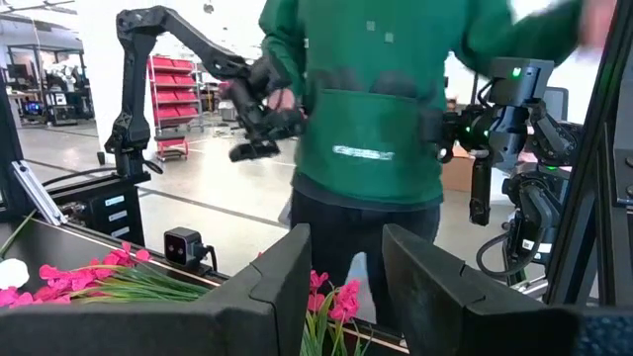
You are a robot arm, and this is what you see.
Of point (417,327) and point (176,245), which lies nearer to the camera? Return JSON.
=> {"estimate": "point (417,327)"}
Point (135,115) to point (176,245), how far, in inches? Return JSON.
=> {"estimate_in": 19.8}
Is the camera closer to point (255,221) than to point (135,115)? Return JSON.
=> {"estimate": false}
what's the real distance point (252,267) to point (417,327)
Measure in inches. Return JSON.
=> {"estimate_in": 1.7}
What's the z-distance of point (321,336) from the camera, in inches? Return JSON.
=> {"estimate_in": 12.7}
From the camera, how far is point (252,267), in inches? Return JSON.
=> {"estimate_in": 2.9}
